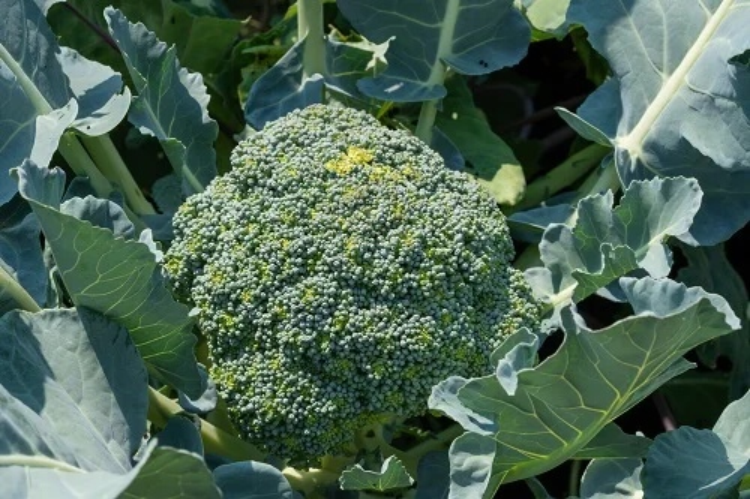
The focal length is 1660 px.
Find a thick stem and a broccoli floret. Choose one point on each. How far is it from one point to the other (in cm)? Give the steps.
Thick stem: pixel (207, 430), depth ≈ 79.7 cm
Broccoli floret: pixel (341, 279), depth ≈ 77.4 cm
Gap in the image plane ≈ 9.8 cm
Depth gap = 79.7 − 77.4 = 2.3 cm
Distance = √(gap in the image plane² + depth gap²) = √(9.8² + 2.3²) = 10.1 cm
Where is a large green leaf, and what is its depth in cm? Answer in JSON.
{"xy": [579, 385], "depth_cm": 69.9}
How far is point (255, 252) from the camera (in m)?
0.784
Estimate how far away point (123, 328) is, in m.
0.744
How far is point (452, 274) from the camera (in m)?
0.791
